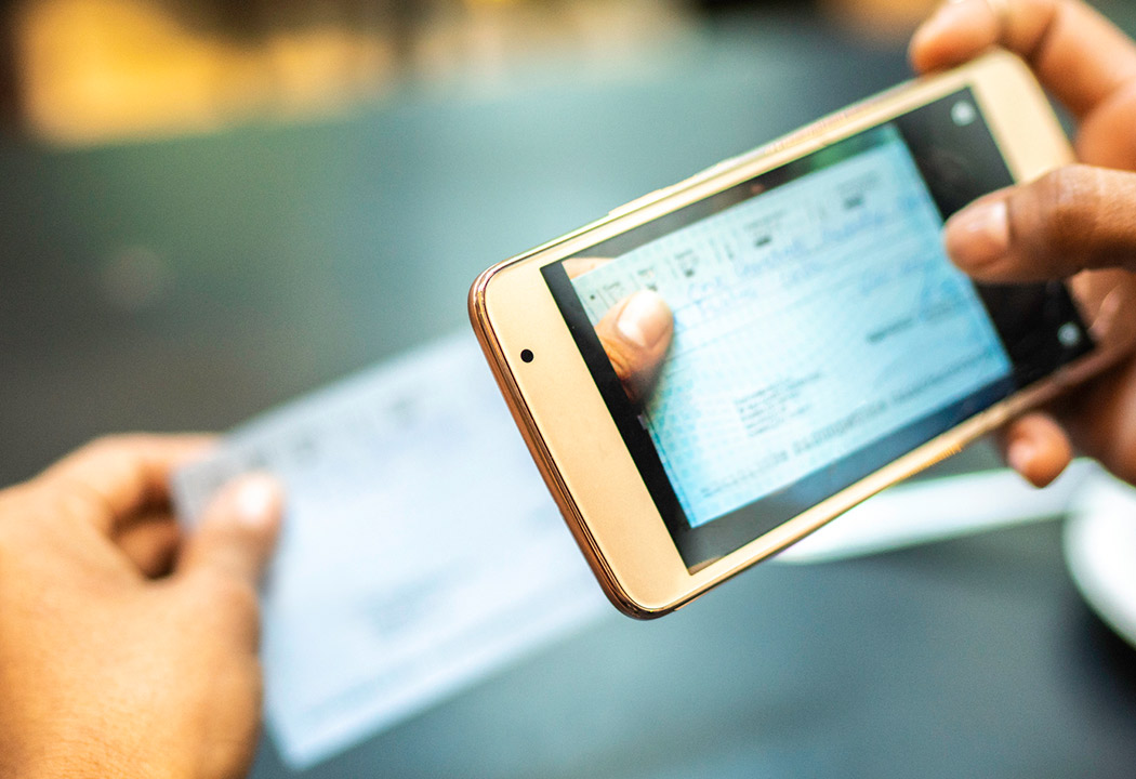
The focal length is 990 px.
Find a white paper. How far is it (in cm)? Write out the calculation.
Pixel: (400, 546)
Edges: (348, 743), (451, 339)
Apparent size = sqrt((451 - 348)^2 + (743 - 339)^2) = 417 px
Physical size: about 8.7 cm
Distance from the camera = focal length * physical size / apparent size = 990 * 8.7 / 417 = 20.7 cm
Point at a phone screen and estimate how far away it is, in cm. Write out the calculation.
Pixel: (815, 326)
Edges: (623, 439), (1009, 181)
Apparent size = sqrt((1009 - 623)^2 + (439 - 181)^2) = 464 px
Physical size: about 8.5 cm
Distance from the camera = focal length * physical size / apparent size = 990 * 8.5 / 464 = 18.1 cm
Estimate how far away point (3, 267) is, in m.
0.266
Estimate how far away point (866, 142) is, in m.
0.186
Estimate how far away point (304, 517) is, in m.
0.203
